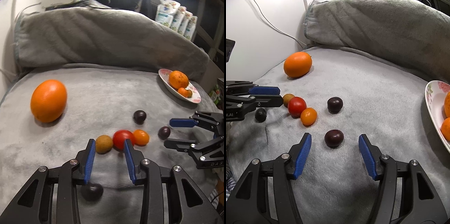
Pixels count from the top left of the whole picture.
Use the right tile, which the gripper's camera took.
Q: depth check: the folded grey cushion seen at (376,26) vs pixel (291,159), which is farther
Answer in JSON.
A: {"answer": "folded grey cushion seen at (376,26)"}
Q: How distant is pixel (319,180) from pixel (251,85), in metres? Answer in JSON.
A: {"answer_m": 0.188}
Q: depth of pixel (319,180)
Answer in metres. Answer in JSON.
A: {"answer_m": 0.102}
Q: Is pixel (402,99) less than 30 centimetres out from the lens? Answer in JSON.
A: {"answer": true}
